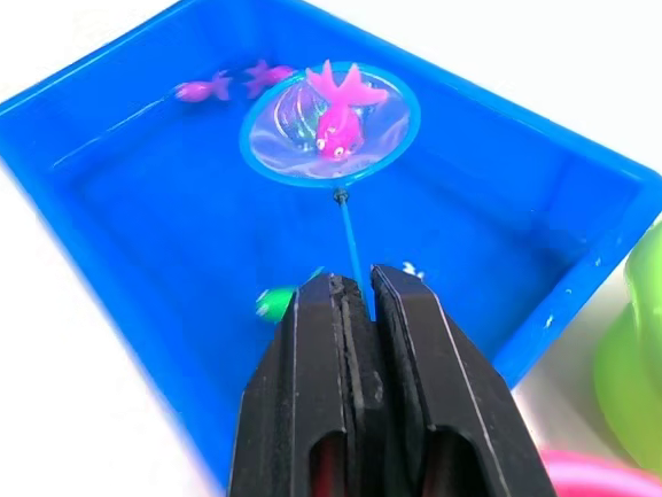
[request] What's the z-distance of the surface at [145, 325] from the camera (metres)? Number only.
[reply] 0.173
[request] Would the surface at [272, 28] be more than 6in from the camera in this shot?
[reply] yep
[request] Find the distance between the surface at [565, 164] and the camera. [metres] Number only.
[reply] 0.191
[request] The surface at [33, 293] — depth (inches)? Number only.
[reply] 9.7
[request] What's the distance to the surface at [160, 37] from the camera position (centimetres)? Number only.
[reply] 28.1
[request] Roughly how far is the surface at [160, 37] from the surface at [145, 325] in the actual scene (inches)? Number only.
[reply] 7.9
